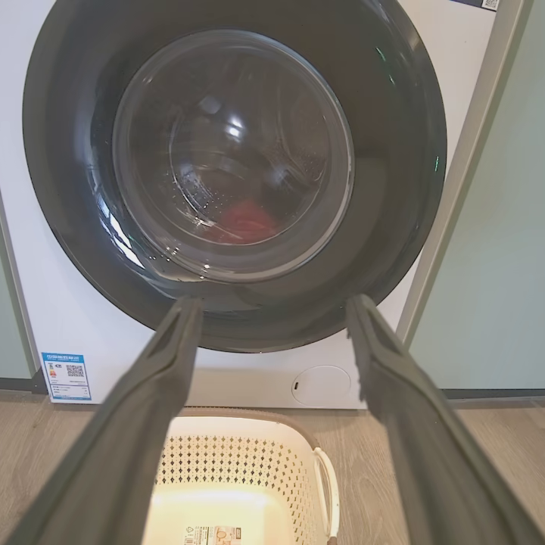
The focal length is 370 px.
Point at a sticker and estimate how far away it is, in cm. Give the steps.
Location: (66, 373)
Opposite edges: (47, 380), (85, 372)
Apparent size = sqrt((85 - 47)**2 + (380 - 372)**2) = 39 px
Actual size ~ 7.1 cm
Depth = focal length * actual size / apparent size = 370 * 7.1 / 39 = 67.4 cm
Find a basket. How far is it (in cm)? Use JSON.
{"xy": [244, 493], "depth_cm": 58.1}
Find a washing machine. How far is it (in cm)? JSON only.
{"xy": [224, 131], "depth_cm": 48.3}
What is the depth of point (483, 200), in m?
0.546
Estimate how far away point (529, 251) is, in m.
0.603
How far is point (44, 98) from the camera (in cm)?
40.3
